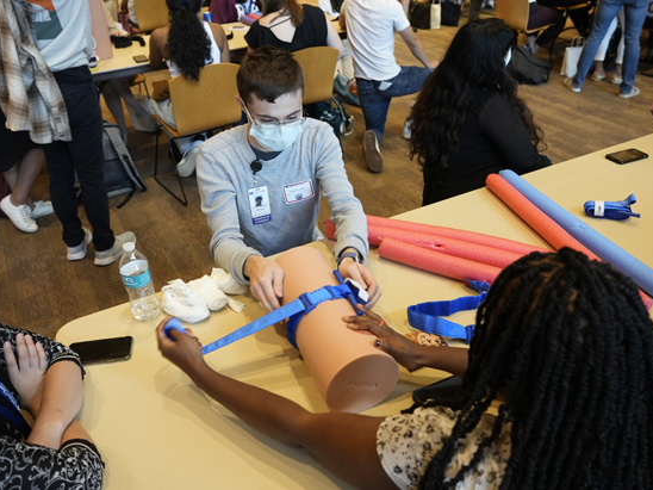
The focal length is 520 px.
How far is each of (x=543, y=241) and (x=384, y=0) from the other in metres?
2.58

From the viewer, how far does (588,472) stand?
73cm

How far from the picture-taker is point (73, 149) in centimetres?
252

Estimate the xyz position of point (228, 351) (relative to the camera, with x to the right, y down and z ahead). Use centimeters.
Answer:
(-23, 25, 126)

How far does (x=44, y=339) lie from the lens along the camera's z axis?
3.93 ft

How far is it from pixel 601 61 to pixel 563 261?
17.0 ft

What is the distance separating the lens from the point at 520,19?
16.6ft

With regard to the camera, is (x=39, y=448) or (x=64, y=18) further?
(x=64, y=18)

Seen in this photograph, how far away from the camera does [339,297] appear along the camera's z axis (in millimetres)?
1153

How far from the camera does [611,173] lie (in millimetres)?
1954

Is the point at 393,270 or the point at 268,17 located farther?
the point at 268,17

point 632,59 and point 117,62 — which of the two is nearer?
point 117,62

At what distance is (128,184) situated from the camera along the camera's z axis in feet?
11.6

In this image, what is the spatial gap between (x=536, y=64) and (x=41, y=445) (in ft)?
17.1

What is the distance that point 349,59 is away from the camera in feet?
15.0

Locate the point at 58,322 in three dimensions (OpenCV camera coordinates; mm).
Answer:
(-1240, 359, 2472)

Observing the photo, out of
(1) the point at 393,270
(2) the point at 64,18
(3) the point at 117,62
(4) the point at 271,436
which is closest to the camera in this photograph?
(4) the point at 271,436

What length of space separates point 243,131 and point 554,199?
108 centimetres

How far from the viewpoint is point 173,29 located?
10.1 feet

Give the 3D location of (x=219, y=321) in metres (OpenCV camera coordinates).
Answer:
(-0.27, 0.19, 1.34)

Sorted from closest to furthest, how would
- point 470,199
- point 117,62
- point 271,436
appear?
point 271,436, point 470,199, point 117,62

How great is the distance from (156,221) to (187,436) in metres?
2.37

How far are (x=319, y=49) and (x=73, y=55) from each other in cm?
146
